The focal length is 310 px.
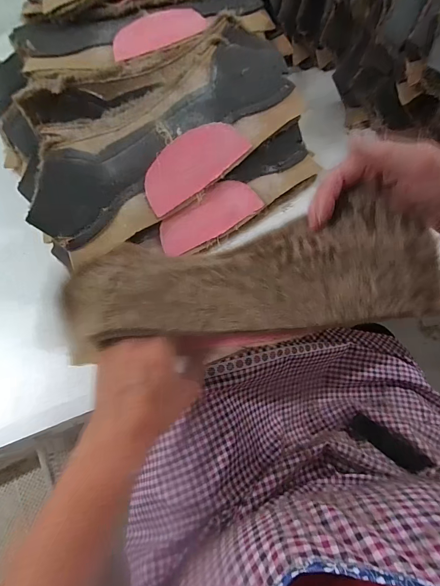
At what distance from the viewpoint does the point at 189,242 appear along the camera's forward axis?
390 millimetres

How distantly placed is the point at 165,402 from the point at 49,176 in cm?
26.5

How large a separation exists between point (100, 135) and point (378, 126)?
368mm

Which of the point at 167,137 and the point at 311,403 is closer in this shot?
the point at 167,137

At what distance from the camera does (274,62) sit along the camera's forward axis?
37.7 centimetres

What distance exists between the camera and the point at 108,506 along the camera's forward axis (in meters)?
0.240

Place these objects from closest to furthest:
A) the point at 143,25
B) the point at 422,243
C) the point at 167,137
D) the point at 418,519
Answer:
the point at 418,519 < the point at 422,243 < the point at 167,137 < the point at 143,25

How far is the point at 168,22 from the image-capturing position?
451mm

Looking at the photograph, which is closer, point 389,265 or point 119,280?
point 389,265

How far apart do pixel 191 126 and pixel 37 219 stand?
20.0 cm

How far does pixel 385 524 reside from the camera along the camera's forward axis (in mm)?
217

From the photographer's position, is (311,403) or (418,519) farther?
(311,403)

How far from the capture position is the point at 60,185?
1.116 ft

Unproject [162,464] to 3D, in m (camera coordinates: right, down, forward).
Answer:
(-0.071, 0.212, 0.380)

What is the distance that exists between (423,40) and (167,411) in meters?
0.503

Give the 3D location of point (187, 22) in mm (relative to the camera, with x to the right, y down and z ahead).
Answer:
(-45, -380, 448)

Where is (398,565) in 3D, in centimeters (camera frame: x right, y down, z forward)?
(10.9, 16.6, 18.3)

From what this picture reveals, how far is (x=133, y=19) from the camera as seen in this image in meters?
0.454

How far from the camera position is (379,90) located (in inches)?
16.44

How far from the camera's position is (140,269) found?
1.005 feet

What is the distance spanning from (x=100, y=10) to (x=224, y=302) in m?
0.466

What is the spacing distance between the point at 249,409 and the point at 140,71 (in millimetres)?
465

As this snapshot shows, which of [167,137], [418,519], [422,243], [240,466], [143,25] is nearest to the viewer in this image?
[418,519]
